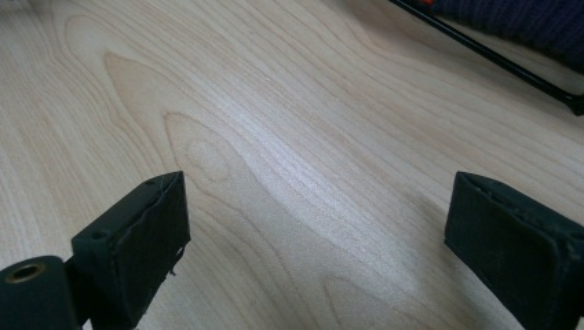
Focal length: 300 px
What's the distance between the hat located at column 524, row 21 and the point at column 393, row 35?
(A) 26 millimetres (B) 51 millimetres
B
Is it the point at column 163, row 63 or the point at column 554, row 94 that's farther from the camera?
(A) the point at column 163, row 63 (B) the point at column 554, row 94
A
What's the camera depth reading for the hat located at column 524, row 21?
(A) 19 millimetres (B) 120 millimetres (C) 35 millimetres (D) 65 millimetres
B
What's the distance to the point at column 263, row 129 from the camera position?
(A) 128 millimetres (B) 515 millimetres (C) 64 millimetres (D) 257 millimetres
A
